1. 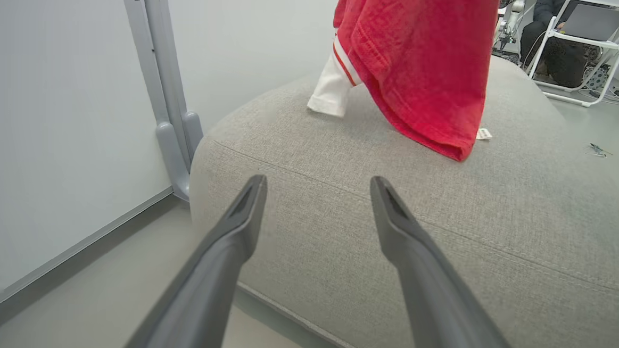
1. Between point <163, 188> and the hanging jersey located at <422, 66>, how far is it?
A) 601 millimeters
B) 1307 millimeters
A
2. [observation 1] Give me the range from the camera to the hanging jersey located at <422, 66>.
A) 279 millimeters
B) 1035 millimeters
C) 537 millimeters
A
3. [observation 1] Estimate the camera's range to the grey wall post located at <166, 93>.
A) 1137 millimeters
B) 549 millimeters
B
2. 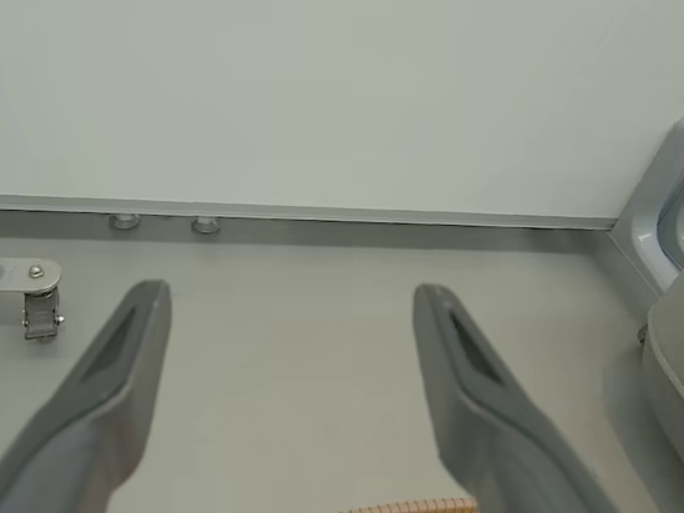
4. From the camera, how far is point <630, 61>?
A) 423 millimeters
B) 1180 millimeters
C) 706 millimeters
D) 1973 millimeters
C
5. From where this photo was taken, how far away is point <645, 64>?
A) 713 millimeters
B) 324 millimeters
A
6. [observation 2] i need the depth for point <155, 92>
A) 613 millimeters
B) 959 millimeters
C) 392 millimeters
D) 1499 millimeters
A
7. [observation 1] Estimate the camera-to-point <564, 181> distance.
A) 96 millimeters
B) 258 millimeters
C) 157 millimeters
B
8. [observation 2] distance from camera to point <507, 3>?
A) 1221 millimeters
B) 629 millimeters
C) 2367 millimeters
B
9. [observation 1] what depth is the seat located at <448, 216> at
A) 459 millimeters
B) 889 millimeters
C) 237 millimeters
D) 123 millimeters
C
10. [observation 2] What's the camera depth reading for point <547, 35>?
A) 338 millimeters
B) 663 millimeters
B
